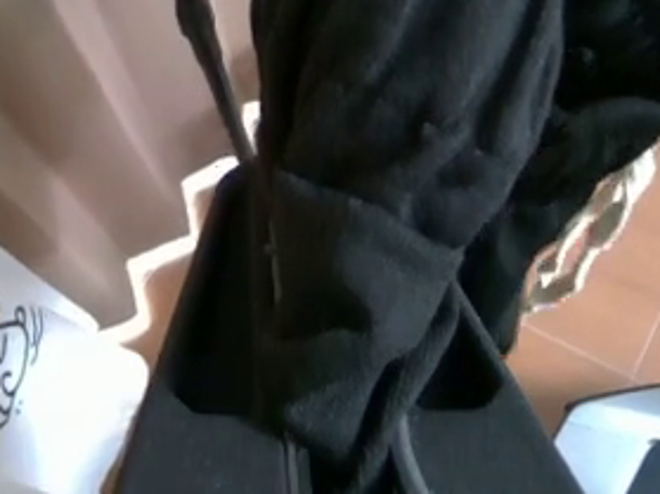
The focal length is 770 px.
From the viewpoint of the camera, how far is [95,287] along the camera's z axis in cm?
130.1

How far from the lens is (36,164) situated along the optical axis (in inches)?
41.29

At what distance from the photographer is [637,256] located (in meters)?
1.471

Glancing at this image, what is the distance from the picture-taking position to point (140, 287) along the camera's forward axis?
4.874ft

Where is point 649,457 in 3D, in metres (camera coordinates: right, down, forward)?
(0.404, 0.268, 1.045)

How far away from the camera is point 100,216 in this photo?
1261 millimetres

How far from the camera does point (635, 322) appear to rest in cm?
141.1

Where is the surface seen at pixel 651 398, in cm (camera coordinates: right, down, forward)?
(41.6, 19.6, 106.6)

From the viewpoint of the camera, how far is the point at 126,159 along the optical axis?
123.1 cm

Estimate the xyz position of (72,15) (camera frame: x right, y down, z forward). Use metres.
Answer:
(-0.329, -0.297, 0.947)

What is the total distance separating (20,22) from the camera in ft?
2.875

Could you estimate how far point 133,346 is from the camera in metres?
1.435
